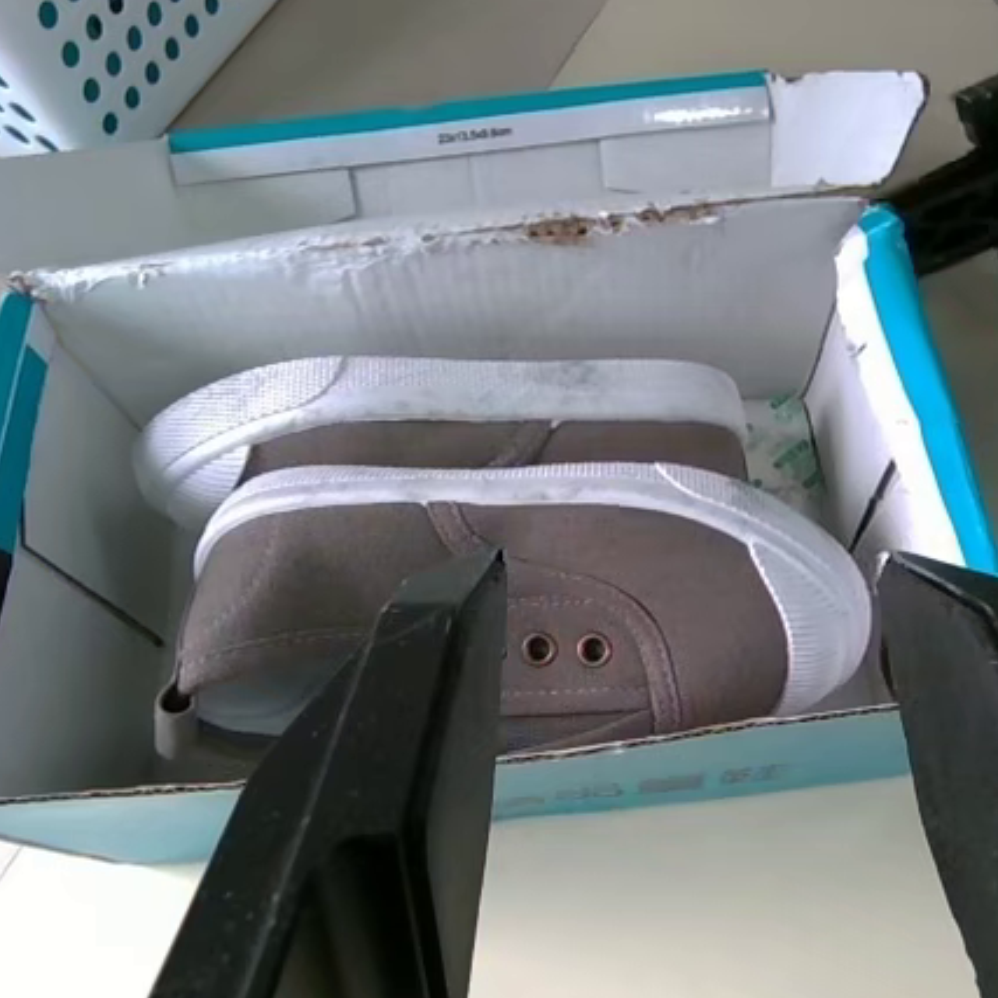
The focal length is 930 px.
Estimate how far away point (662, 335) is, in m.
0.23
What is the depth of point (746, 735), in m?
0.16
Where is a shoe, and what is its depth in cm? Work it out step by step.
Pixel: (424, 412)
Opposite edges: (133, 459), (731, 379)
Size in the image = √((731 - 133)² + (459 - 379)²) = 603 px
Actual size ≈ 13.9 cm
Depth = focal length × actual size / size in the image = 930 × 13.9 / 603 = 21.4 cm
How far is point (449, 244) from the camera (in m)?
0.20
